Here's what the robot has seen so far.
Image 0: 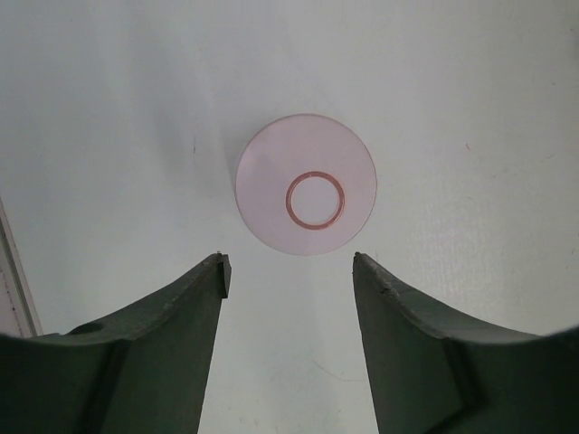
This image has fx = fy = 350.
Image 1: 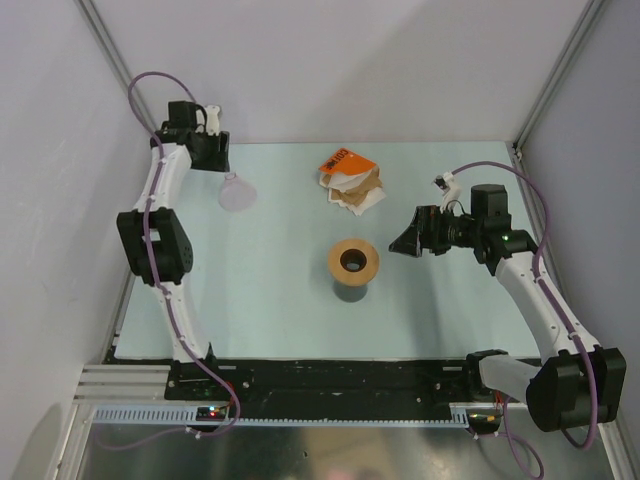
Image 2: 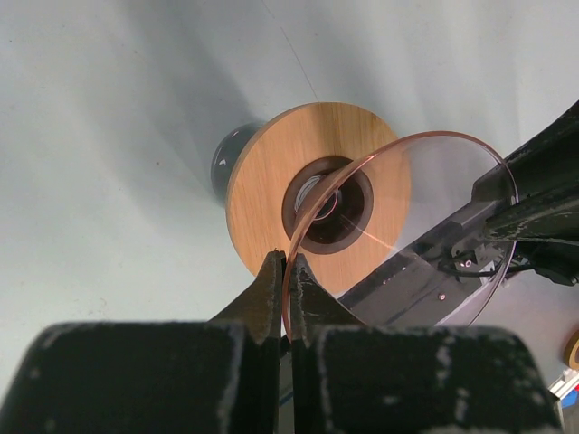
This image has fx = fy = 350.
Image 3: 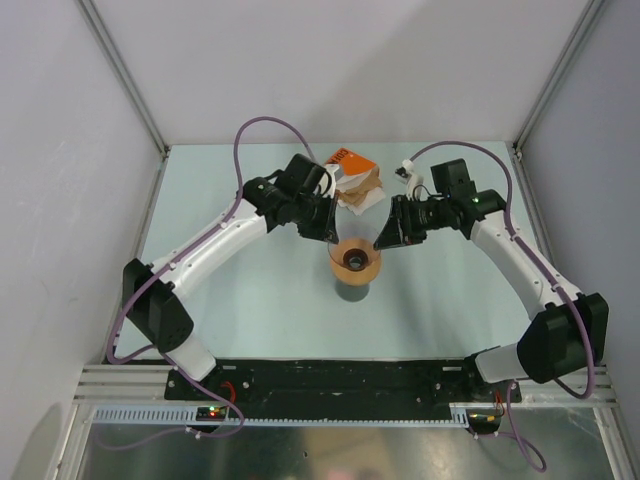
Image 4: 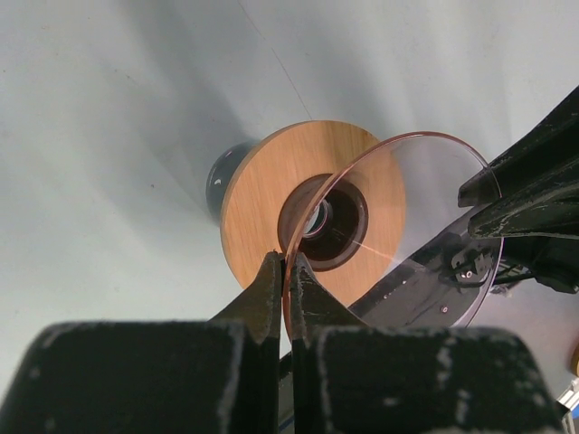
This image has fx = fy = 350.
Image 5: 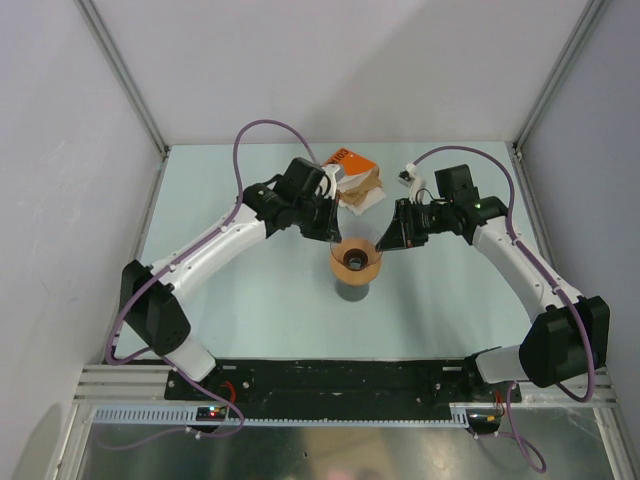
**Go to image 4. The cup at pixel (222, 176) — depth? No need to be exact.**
About 32 centimeters.

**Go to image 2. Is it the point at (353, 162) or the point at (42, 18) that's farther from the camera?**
The point at (42, 18).

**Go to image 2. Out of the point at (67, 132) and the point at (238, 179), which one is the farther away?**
The point at (67, 132).

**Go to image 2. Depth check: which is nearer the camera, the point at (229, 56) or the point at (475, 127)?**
The point at (229, 56).

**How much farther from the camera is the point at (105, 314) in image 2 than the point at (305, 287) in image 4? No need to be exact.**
21 centimeters.

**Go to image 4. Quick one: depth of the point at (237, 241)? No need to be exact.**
About 19 centimeters.

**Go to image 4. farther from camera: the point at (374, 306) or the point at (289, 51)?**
The point at (289, 51).

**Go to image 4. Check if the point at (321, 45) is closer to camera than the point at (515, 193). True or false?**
False.

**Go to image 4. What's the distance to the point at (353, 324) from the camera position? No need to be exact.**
About 8 centimeters.

